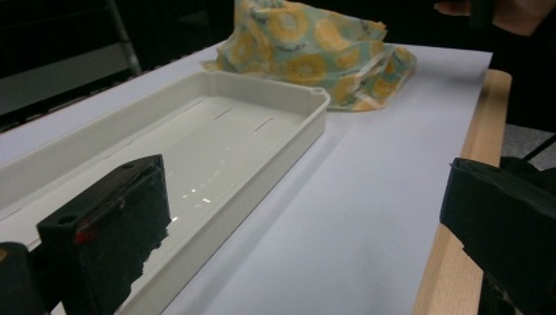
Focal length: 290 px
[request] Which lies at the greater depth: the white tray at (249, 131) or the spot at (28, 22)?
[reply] the spot at (28, 22)
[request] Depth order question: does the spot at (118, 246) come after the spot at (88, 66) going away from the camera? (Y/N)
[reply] N
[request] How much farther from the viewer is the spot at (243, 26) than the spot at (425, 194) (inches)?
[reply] 4.6 in
